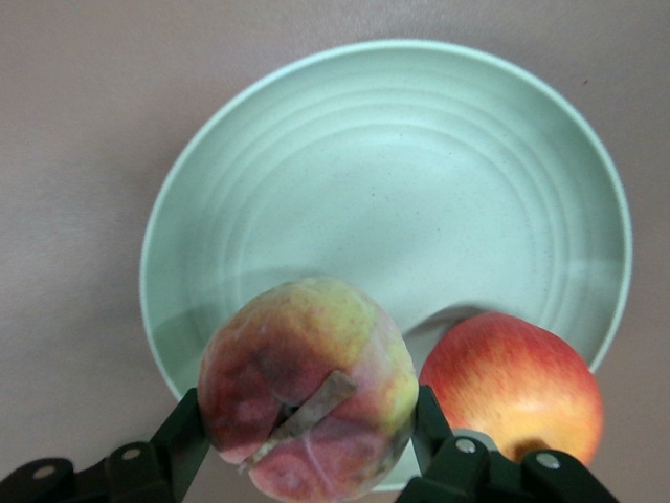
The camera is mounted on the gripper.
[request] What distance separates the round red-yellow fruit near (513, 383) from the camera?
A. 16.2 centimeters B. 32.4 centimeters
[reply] A.
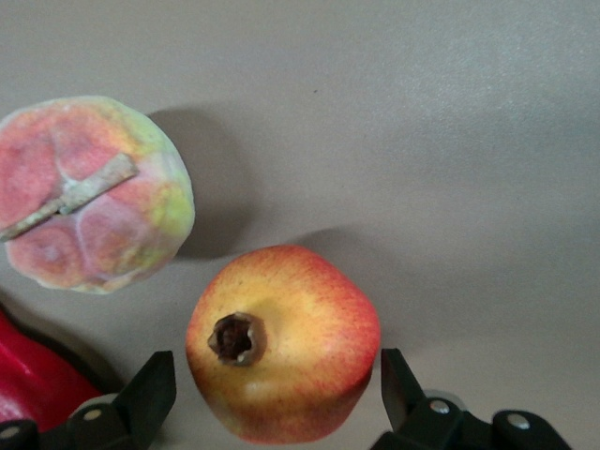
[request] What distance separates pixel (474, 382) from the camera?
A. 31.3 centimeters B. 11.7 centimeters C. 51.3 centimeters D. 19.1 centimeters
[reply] D.
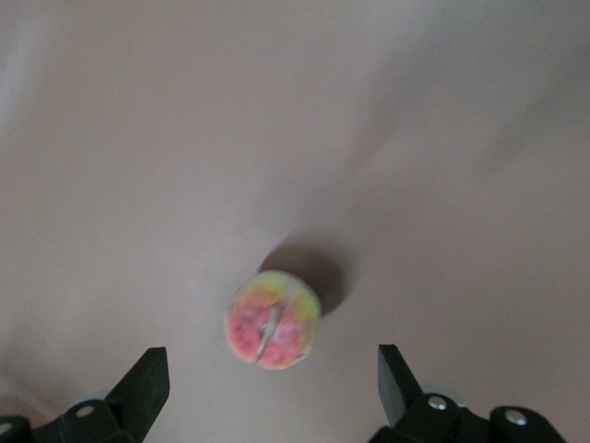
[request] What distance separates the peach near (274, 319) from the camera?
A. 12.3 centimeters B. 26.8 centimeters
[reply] B.
